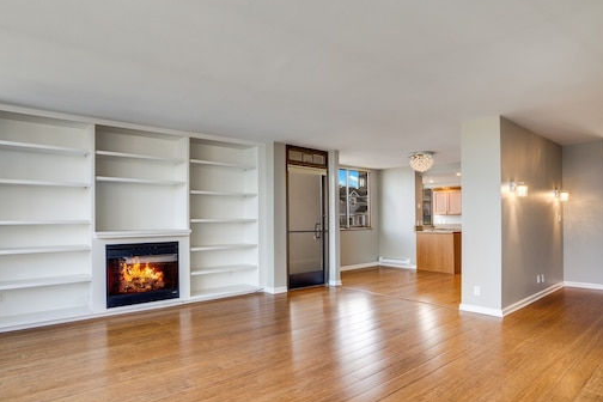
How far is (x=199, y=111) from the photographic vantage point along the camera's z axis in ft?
14.7

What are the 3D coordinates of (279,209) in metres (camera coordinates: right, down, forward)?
(-0.38, 0.17, 6.27)

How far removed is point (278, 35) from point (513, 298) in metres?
4.48

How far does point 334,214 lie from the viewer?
276 inches

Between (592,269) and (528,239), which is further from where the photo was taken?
(592,269)

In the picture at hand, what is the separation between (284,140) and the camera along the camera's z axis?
20.2 feet

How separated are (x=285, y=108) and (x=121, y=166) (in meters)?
2.70

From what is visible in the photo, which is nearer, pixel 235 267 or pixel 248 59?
pixel 248 59

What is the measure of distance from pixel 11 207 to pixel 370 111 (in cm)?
456

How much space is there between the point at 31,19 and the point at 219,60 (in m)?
1.23

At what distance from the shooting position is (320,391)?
8.38 ft

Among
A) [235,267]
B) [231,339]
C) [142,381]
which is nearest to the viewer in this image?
[142,381]

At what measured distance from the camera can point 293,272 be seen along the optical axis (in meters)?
6.56

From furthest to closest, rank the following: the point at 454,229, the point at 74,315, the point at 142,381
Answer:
the point at 454,229
the point at 74,315
the point at 142,381

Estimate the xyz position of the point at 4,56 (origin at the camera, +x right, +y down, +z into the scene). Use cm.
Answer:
(-237, -114, 294)

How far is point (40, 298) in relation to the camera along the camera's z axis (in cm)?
453

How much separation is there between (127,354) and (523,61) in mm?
4374

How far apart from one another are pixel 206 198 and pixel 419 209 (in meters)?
5.62

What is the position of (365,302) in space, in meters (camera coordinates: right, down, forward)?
(0.99, 1.57, 5.43)

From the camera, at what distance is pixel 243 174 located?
6.56m

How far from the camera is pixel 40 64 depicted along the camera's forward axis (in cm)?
306

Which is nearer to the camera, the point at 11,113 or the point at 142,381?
the point at 142,381

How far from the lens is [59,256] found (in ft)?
15.3
